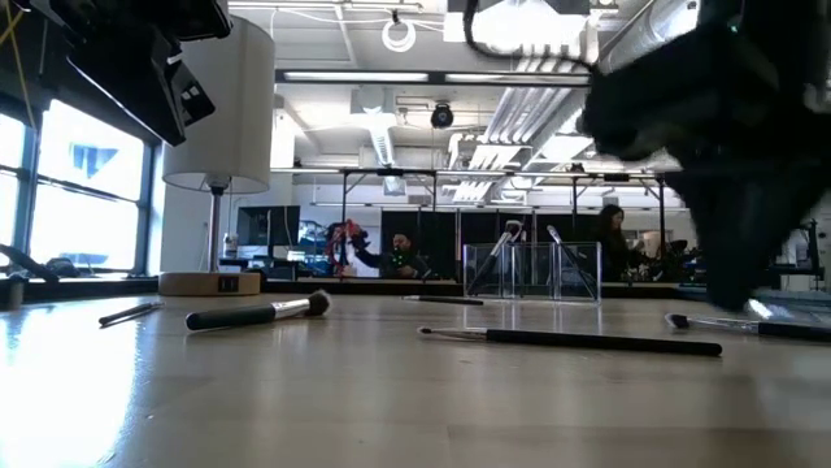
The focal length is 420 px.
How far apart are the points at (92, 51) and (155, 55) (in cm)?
3.6
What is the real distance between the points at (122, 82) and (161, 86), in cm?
2.3
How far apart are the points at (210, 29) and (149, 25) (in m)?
0.062
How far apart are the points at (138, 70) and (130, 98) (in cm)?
2.1
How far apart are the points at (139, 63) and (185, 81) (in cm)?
5.1
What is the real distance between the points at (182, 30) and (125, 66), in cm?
6.6
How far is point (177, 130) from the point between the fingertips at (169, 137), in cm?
0.8
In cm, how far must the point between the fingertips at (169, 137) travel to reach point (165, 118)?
1.2
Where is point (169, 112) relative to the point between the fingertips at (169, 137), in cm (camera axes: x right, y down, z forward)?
-0.1, -1.8, 0.1
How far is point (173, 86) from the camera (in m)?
0.330
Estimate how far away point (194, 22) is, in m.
0.339
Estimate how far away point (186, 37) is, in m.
0.349
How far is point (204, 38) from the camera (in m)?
0.364
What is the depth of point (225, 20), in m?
0.344
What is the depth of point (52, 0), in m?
0.265
